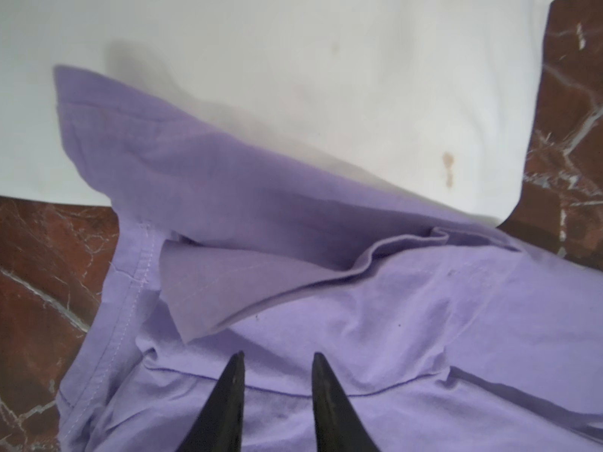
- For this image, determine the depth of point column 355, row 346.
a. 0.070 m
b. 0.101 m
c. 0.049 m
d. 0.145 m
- d
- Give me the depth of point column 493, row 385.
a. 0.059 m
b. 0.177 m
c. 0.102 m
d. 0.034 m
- b
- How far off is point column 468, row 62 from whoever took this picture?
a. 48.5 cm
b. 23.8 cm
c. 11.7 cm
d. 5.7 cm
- c
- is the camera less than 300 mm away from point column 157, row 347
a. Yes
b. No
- a
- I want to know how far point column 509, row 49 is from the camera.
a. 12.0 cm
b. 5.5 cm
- a
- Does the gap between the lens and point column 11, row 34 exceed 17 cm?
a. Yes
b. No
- b
